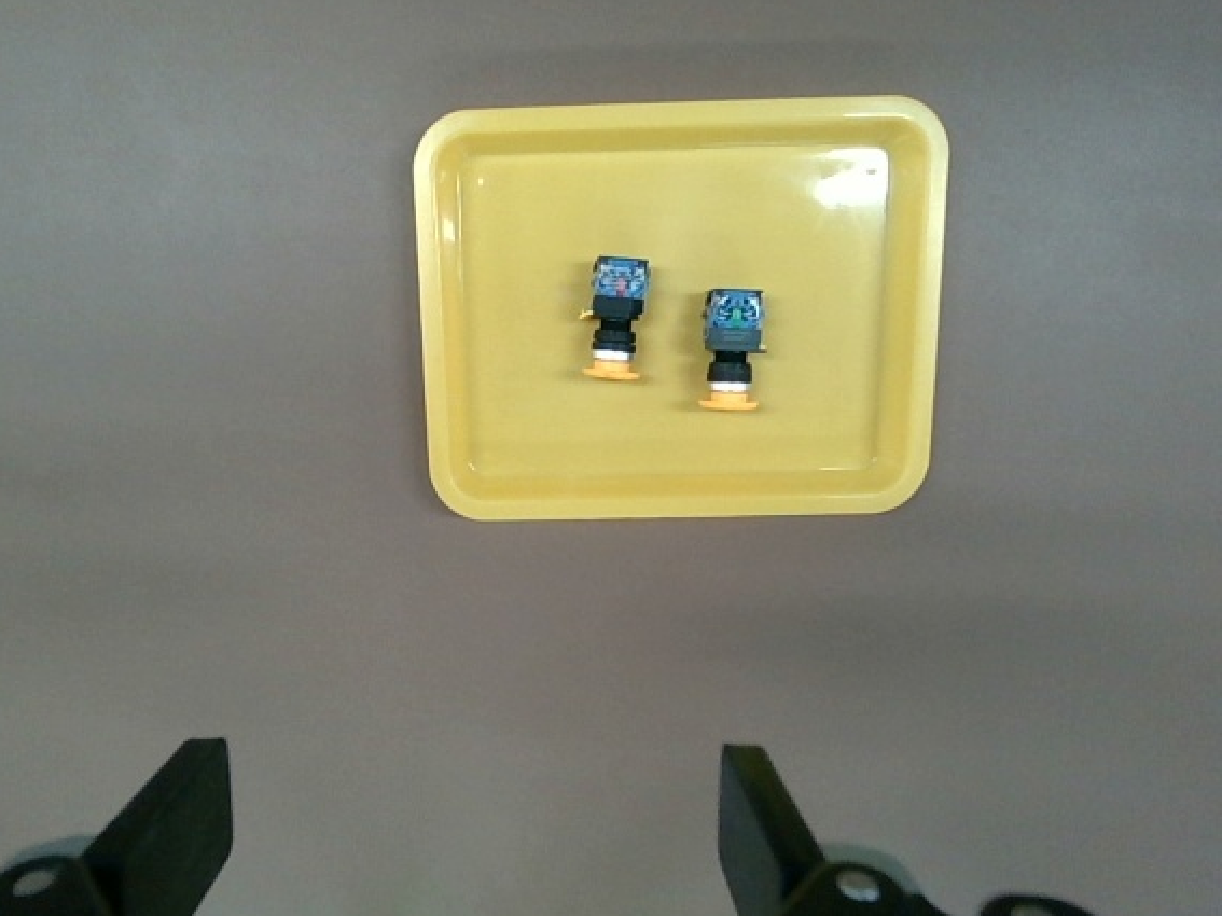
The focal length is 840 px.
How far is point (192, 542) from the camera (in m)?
0.609
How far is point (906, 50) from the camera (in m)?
0.524
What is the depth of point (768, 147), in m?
0.540
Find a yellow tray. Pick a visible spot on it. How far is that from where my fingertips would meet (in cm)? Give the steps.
Where the fingertips would meet: at (483, 764), depth ≈ 16.4 cm
Yellow tray: at (807, 199), depth ≈ 54.6 cm
Forward = object depth - fingertip depth = 54.6 - 16.4 = 38.2 cm
Right of the fingertips ≈ 18.8 cm
Down from the fingertips ≈ -23.1 cm
Straight-line distance = √(forward² + right² + down²) = √(38.2² + 18.8² + (-23.1)²) = 48.4 cm
